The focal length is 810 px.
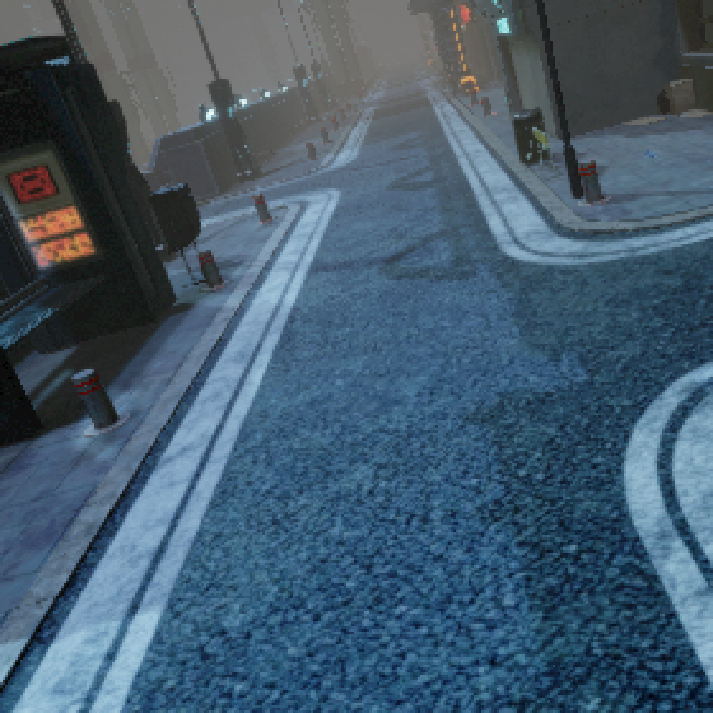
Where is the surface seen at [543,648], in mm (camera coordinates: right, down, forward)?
(867, 1341, 3603)

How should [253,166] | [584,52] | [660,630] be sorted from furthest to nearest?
1. [253,166]
2. [584,52]
3. [660,630]

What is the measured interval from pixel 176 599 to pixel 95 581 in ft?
2.86

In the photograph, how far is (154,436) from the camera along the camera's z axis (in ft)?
25.2

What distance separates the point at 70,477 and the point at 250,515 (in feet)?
8.02

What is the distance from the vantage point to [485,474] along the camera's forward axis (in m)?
5.20

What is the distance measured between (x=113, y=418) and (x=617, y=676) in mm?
6002

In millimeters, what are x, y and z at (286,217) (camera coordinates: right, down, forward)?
(-1352, -2859, 17479)

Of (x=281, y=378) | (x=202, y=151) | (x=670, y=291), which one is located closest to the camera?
(x=670, y=291)

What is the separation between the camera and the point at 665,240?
8.59 meters

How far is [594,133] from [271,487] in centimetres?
1282

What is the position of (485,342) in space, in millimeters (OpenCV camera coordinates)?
(1212, -116, 7402)

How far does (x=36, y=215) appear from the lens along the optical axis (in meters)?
11.5

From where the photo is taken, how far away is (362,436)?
6335 millimetres

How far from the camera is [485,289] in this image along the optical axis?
8.91 m

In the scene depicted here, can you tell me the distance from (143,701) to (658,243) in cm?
685

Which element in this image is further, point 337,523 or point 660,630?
point 337,523

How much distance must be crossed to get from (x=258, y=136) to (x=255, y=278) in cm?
2154

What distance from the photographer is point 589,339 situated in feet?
22.0

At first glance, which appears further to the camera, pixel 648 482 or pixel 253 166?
pixel 253 166

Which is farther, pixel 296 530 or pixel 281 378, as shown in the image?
pixel 281 378

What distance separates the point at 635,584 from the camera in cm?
378

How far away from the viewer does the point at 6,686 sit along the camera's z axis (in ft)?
15.7
